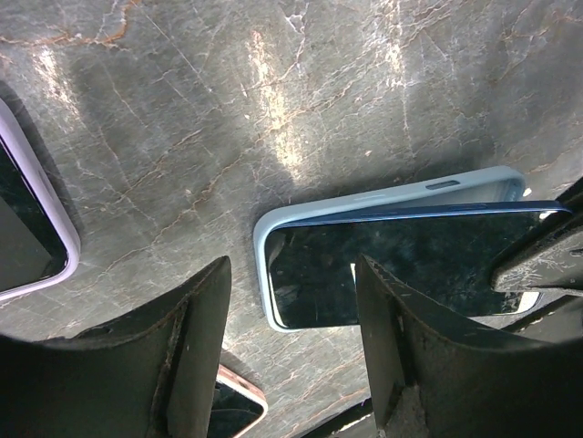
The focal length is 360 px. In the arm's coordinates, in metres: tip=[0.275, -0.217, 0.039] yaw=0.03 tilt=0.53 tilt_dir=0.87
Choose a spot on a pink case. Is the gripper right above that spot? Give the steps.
Pink case: at (16, 143)
Going straight down, the gripper lands at: (279, 245)
Error right in the image ~ -0.083 m
Error up in the image ~ 0.058 m
Image right, in the arm's axes = (cos(yaw), sin(yaw)) = (cos(0.03), sin(0.03)) = (1.000, 0.030)
Image up, in the arm's axes = (-sin(yaw), cos(yaw)) = (-0.030, 1.000)
Move = error right * image right + error up * image up = -0.083 * (1.000, 0.030) + 0.058 * (-0.030, 1.000) = (-0.085, 0.056) m
New position = tip + move = (0.275, -0.217) + (-0.085, 0.056) = (0.190, -0.161) m
Distance to move = sqrt((-0.085)**2 + 0.056**2) = 0.102 m
Lined up (within 0.02 m)? 0.102 >= 0.02, so no
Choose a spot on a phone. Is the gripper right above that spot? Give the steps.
Phone: at (442, 250)
Going straight down, the gripper lands at: (279, 245)
Error right in the image ~ 0.076 m
Error up in the image ~ -0.008 m
Image right, in the arm's axes = (cos(yaw), sin(yaw)) = (cos(0.03), sin(0.03)) = (1.000, 0.030)
Image up, in the arm's axes = (-sin(yaw), cos(yaw)) = (-0.030, 1.000)
Move = error right * image right + error up * image up = 0.076 * (1.000, 0.030) + (-0.008) * (-0.030, 1.000) = (0.076, -0.006) m
New position = tip + move = (0.275, -0.217) + (0.076, -0.006) = (0.351, -0.223) m
Distance to move = sqrt(0.076**2 + (-0.006)**2) = 0.076 m
Lined up (within 0.02 m)? 0.076 >= 0.02, so no
